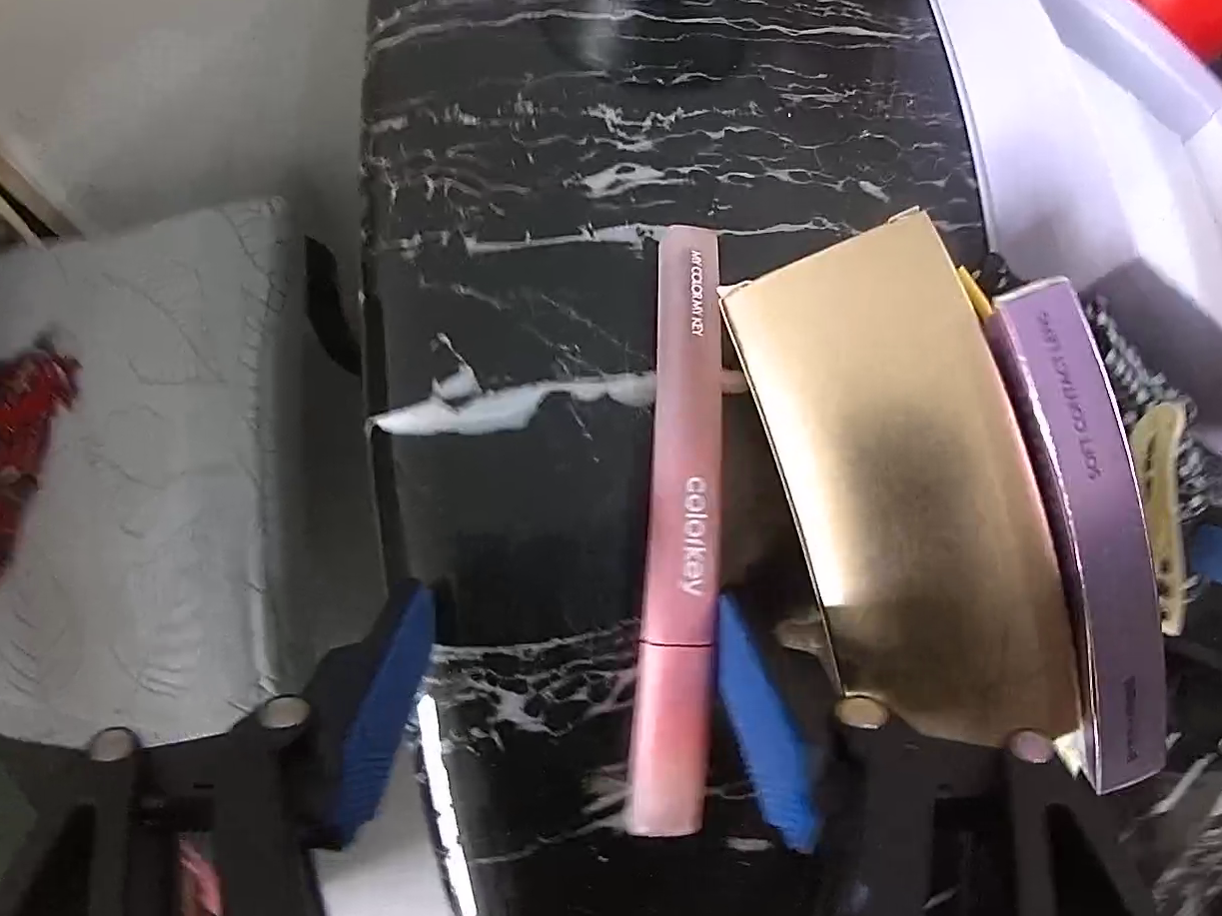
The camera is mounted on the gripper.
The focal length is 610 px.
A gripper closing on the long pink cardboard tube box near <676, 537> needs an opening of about 1.5 cm.
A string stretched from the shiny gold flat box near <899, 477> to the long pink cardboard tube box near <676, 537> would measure 4.7 cm.
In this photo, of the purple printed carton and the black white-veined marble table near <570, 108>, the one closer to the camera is the purple printed carton.
